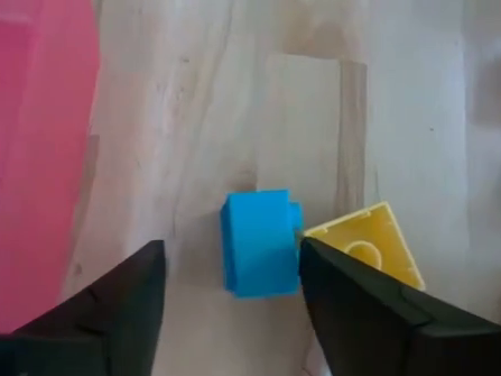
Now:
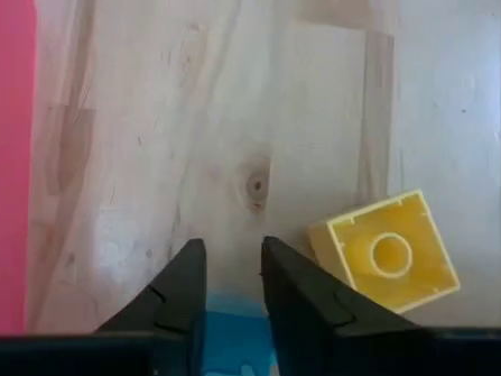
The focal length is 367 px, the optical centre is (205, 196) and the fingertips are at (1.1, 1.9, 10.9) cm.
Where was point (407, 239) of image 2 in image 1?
[376, 246]
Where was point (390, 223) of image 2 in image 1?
[360, 232]
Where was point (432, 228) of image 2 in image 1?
[398, 236]
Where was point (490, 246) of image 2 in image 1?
[458, 251]
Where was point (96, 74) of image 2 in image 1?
[97, 105]
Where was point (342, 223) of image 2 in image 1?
[317, 233]
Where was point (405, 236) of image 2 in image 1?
[374, 243]
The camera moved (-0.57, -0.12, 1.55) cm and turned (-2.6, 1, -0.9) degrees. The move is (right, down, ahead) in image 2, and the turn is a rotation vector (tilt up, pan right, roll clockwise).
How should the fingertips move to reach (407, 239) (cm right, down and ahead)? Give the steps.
In image 1: (376, 246)
Lens distortion: small
Without the rotation = (376, 246) rotated by (2.6, -1, 0.9) degrees = (367, 231)
Shift in x = 367 - 407 = -40 px
Pixels from centre = 367 - 205 = 162 px
Depth = (focal length * move right - pixels from centre * move ahead) / shift = (367 * (-0.57) - 162 * 1.55) / (-40) = (-209.19 - 251.1) / (-40) = -460.29 / (-40) = 11.5 cm
Right of the camera = (x - centre x) * depth / focal length = (407 - 205) * 11.5 / 367 = 6.3 cm
Down from the camera = (y - centre y) * depth / focal length = (239 - 196) * 11.5 / 367 = 1.3 cm
From the fingertips = (right, down, depth) - fingertips = (6.3, 1.3, 11.5) - (1.1, 1.9, 10.9) = (5.2, -0.6, 0.6) cm
Would closing now pinch that exact spot? no
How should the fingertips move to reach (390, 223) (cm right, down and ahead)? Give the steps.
In image 1: (360, 232)
Lens distortion: small
Without the rotation = (360, 232) rotated by (2.6, -1, 0.9) degrees = (352, 217)
Shift in x = 352 - 390 = -38 px
Pixels from centre = 352 - 205 = 147 px
Depth = (focal length * move right - pixels from centre * move ahead) / shift = (367 * (-0.57) - 147 * 1.55) / (-38) = (-209.19 - 227.85) / (-38) = -437.04 / (-38) = 11.5 cm
Right of the camera = (x - centre x) * depth / focal length = (390 - 205) * 11.5 / 367 = 5.8 cm
Down from the camera = (y - centre y) * depth / focal length = (223 - 196) * 11.5 / 367 = 0.8 cm
From the fingertips = (right, down, depth) - fingertips = (5.8, 0.8, 11.5) - (1.1, 1.9, 10.9) = (4.7, -1.1, 0.6) cm
Would closing now pinch that exact spot? maybe
